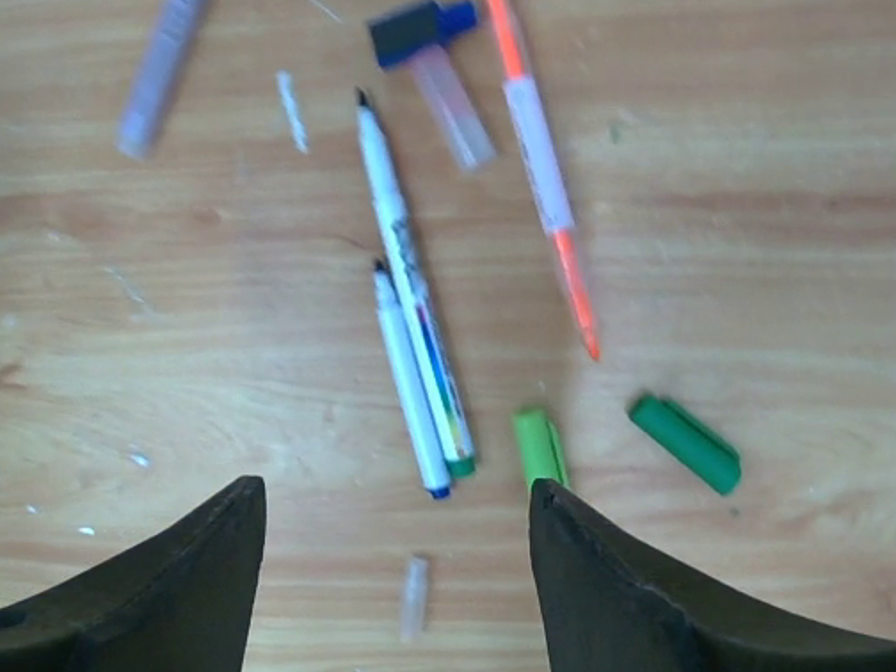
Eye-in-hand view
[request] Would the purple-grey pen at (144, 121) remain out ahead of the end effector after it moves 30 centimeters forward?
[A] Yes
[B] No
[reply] B
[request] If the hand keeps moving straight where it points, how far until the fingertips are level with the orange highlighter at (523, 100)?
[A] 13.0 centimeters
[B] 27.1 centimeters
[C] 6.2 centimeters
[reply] A
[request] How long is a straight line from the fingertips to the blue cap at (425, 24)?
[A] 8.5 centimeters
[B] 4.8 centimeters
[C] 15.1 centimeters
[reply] C
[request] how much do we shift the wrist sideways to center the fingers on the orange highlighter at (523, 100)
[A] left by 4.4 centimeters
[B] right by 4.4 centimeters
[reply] B
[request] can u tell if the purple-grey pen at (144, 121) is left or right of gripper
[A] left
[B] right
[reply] A
